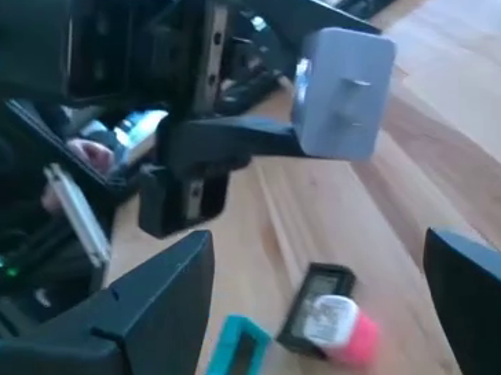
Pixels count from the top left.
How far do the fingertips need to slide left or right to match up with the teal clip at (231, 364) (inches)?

Left by 1.8 inches

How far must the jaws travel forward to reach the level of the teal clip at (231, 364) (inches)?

5.2 inches

